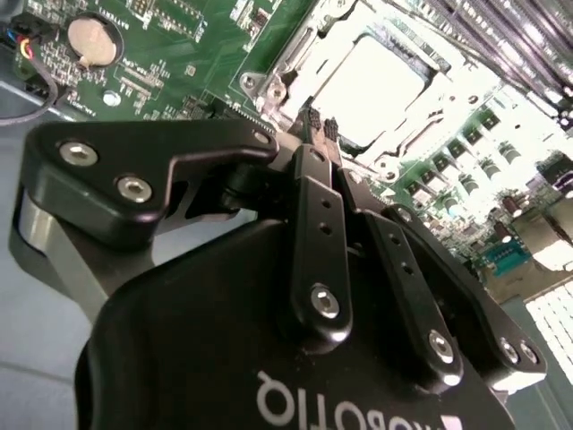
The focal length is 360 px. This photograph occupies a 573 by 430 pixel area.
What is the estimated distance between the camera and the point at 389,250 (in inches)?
3.81

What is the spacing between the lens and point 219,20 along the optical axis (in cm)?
15.2

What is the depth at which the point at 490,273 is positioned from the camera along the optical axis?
246 millimetres

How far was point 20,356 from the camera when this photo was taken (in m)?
0.105

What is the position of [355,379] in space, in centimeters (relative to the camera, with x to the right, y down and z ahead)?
(1.4, 3.2, 6.8)

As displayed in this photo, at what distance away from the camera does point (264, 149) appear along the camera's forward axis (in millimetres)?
114

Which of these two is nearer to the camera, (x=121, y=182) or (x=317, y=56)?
(x=121, y=182)

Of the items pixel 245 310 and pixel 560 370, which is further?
pixel 560 370

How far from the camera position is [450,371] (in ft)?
0.235

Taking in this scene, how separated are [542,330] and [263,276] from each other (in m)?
0.210

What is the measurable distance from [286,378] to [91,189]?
0.051 metres

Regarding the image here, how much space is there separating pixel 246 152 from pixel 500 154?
0.155 m

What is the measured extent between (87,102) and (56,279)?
0.418 ft

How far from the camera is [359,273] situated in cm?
9.6

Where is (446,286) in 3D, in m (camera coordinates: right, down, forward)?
(0.049, 0.022, 0.108)

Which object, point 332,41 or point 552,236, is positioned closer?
point 332,41

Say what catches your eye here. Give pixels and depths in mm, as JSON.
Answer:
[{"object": "cpu cover", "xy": [269, 86], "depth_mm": 165}]

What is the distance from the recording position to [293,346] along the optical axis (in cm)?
6.7
